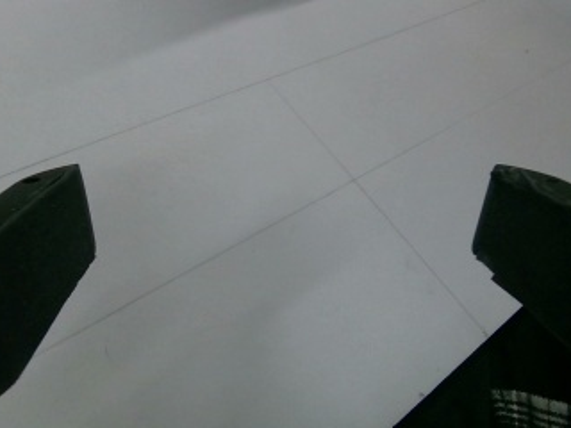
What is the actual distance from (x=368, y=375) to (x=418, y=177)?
0.412 feet

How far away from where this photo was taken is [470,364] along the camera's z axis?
19.5cm

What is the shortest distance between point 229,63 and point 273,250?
0.140 metres

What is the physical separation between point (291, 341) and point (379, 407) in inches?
1.87

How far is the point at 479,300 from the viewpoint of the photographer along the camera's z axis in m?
0.213

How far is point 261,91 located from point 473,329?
18.6cm

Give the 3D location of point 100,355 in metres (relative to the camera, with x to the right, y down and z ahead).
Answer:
(-0.078, 0.060, 0.159)

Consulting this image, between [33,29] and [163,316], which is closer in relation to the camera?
[163,316]

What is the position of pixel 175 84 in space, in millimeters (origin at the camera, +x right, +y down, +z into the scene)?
(-70, -83, 243)

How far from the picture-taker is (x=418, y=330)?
0.196 m

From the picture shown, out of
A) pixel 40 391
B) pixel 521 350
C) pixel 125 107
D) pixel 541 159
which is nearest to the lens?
pixel 40 391

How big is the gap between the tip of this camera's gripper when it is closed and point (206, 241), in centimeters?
9.7

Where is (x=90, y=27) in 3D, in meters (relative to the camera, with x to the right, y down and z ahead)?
(-0.132, -0.126, 0.252)

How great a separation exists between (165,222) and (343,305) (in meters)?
0.099

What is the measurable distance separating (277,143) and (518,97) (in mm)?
201

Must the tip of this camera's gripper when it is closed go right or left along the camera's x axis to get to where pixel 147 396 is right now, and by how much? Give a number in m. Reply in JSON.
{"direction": "left", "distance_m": 0.054}

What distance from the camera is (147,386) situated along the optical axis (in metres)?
0.157

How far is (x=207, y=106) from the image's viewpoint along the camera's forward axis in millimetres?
239

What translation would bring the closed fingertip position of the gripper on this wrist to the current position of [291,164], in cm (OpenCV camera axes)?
(0.6, -2.4, 12.3)

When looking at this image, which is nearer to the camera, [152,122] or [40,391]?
[40,391]

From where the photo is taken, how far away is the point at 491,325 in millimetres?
207

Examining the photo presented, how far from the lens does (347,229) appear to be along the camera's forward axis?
8.53 inches

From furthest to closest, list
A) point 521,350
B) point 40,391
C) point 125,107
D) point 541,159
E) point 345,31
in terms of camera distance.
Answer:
point 345,31, point 541,159, point 125,107, point 521,350, point 40,391

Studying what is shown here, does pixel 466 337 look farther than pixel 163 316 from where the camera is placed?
Yes

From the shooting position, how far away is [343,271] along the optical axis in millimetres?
203

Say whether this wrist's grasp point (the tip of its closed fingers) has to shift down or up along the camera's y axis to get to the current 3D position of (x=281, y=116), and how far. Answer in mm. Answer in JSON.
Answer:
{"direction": "up", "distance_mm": 57}

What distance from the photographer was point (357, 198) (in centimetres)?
22.8
